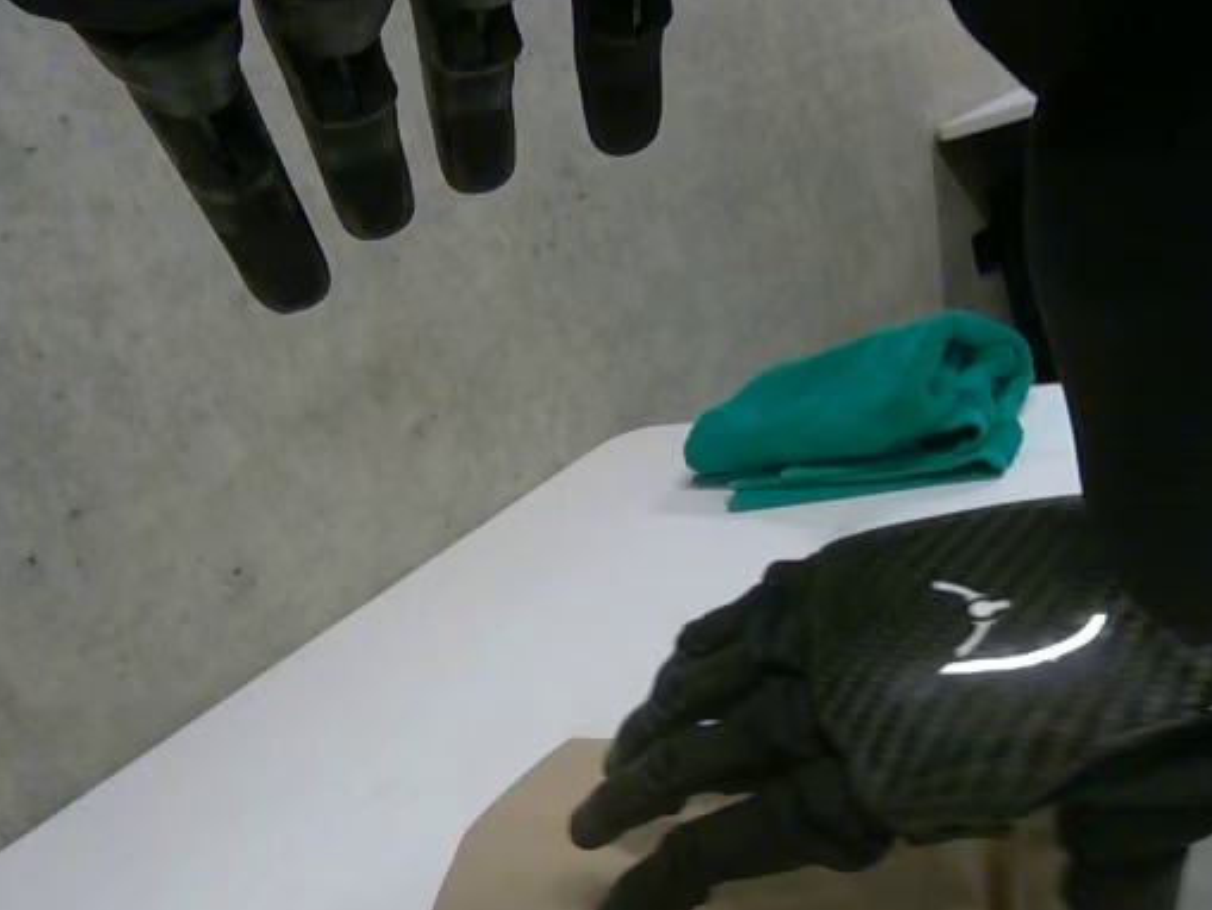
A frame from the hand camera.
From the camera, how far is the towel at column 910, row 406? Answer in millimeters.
The towel at column 910, row 406 sits about 598 millimeters away.

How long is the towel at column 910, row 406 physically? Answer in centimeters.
Maybe 25 centimeters.

